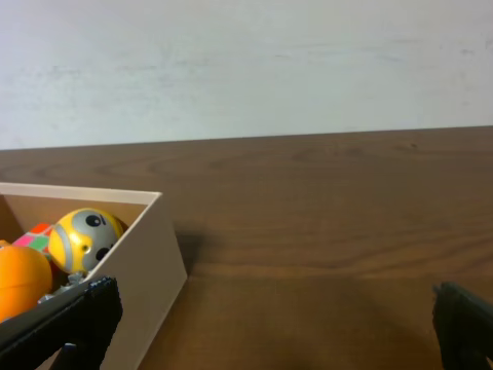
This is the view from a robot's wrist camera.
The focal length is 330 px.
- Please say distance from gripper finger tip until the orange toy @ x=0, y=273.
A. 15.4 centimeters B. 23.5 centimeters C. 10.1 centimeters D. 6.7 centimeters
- B.
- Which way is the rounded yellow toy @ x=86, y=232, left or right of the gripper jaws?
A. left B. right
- A.
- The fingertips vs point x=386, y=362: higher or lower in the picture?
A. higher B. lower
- A.
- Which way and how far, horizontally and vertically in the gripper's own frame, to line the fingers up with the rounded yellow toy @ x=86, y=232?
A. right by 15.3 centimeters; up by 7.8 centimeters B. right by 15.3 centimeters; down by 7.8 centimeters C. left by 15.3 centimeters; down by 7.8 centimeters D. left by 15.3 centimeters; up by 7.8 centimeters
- C.
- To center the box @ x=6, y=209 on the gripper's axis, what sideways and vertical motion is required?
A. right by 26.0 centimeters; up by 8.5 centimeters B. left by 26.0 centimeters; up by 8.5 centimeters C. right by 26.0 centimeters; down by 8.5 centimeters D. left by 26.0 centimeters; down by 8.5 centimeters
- D.
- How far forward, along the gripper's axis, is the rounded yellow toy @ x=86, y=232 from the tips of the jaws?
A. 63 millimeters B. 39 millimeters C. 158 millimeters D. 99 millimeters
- C.
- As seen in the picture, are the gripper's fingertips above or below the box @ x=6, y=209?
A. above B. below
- B.
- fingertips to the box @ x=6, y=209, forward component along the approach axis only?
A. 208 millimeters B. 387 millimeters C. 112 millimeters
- A.
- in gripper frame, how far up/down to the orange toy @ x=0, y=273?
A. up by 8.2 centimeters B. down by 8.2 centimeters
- B.
